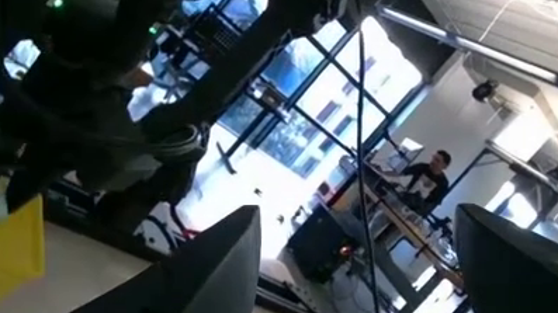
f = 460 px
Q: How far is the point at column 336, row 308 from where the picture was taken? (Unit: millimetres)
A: 3443
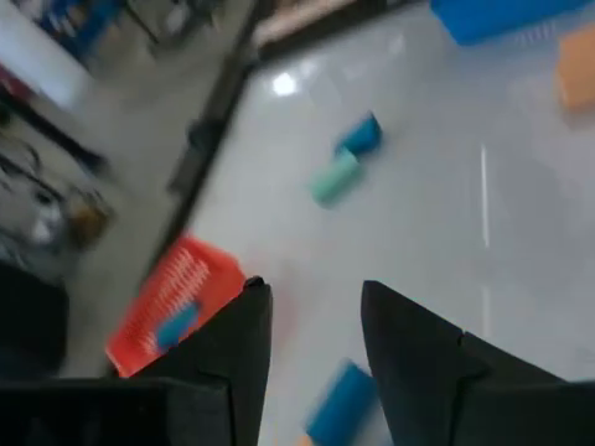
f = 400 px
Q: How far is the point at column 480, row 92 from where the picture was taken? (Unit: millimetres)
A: 409
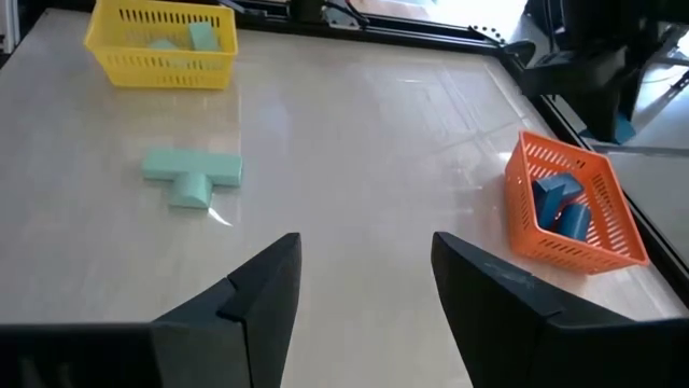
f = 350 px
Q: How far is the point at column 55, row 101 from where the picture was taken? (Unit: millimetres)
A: 374
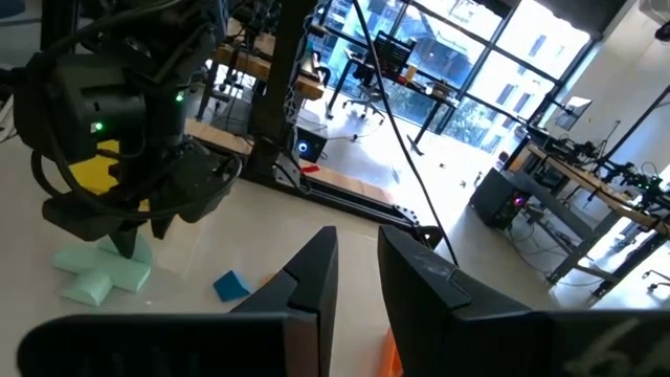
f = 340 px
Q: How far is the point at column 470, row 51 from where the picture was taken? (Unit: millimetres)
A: 4173
